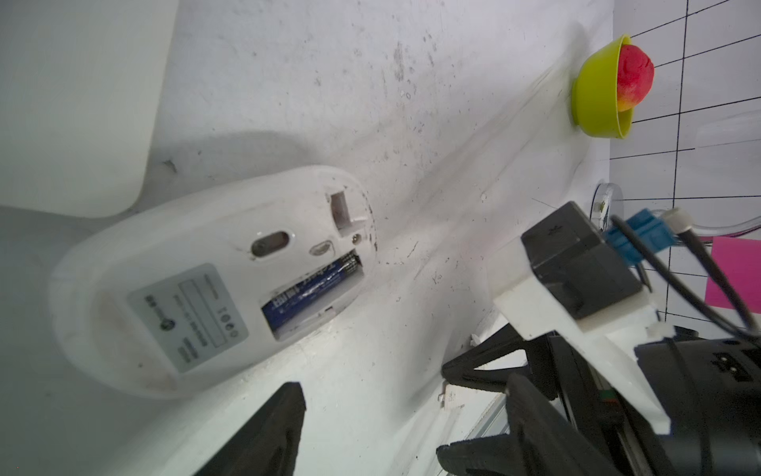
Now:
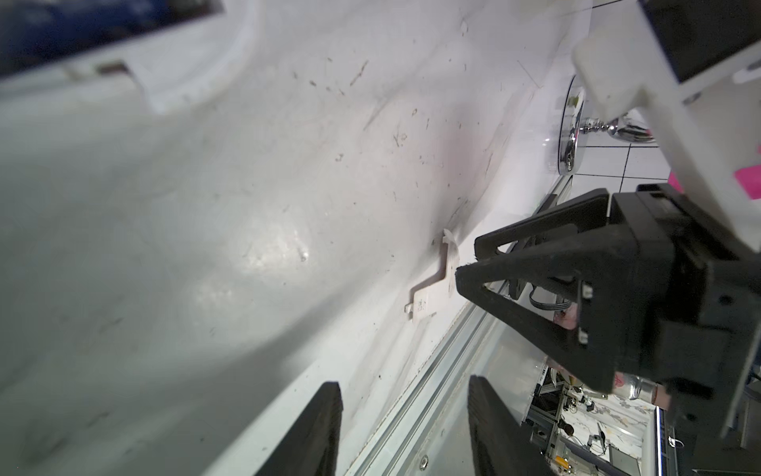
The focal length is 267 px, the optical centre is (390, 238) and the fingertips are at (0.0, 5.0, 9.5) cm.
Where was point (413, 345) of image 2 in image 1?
[445, 432]
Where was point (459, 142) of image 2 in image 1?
[482, 270]
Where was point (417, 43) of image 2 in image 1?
[449, 220]
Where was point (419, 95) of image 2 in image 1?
[451, 248]
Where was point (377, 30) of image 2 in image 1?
[424, 222]
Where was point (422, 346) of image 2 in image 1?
[453, 434]
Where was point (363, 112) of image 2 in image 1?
[414, 270]
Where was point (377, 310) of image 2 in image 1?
[418, 401]
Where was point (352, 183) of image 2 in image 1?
[405, 313]
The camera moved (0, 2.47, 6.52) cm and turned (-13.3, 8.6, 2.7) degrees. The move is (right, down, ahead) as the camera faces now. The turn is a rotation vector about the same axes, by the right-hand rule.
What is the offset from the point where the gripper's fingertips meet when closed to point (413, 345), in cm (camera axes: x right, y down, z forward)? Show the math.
In image 1: (445, 432)
Lens distortion: small
With the camera's turn undone = (445, 432) rotated by (13.3, -8.6, -2.7) degrees = (406, 346)
Shift in x = 406 - 413 = -7 px, too small to triangulate
Depth by eye ~ 17.9 cm
Right of the camera ~ 1.5 cm
Down from the camera ~ 6.7 cm
From the fingertips = (right, down, depth) - fingertips = (1.5, 6.7, 17.9) - (0.0, 5.0, 9.5) = (1.5, 1.7, 8.4) cm
Between the fingers? no
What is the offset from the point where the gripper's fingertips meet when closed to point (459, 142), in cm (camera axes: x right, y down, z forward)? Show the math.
In image 1: (482, 270)
Lens distortion: small, but non-square pixels can throw off triangulation
Depth by eye ~ 17.0 cm
Right of the camera ~ 4.4 cm
Down from the camera ~ -5.7 cm
From the fingertips = (right, down, depth) - fingertips = (4.4, -5.7, 17.0) - (0.0, 5.0, 9.5) = (4.4, -10.7, 7.5) cm
Between the fingers? no
